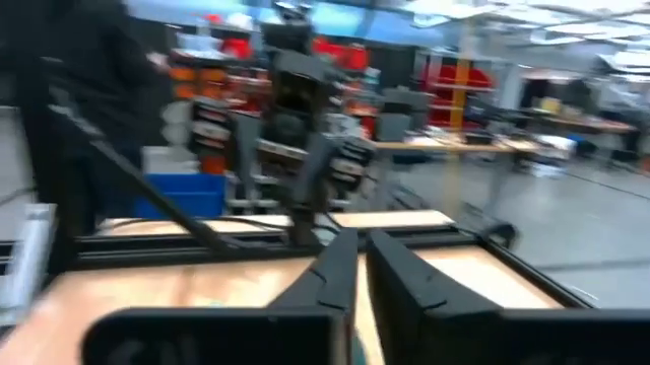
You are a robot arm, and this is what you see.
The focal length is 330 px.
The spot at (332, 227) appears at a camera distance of 62 cm.
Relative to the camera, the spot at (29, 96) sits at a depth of 40 cm.
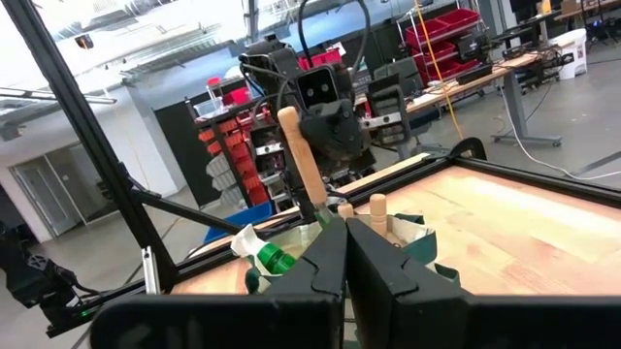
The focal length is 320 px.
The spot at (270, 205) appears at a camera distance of 258 cm.
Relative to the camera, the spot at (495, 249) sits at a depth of 43 cm.
